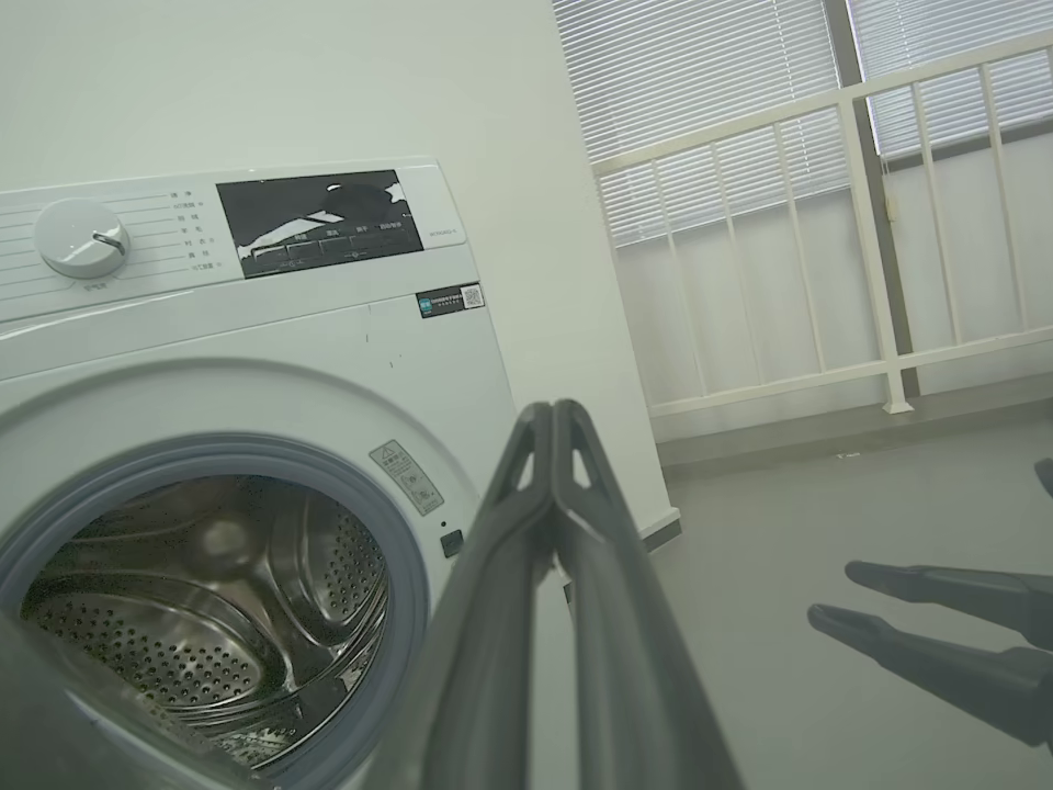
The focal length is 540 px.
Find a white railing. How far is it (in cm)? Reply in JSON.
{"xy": [885, 363], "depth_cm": 185.0}
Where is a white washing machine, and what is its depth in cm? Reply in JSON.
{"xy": [199, 402], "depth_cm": 41.9}
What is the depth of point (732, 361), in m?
2.017
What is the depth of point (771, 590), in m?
1.120
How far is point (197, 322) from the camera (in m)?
0.412
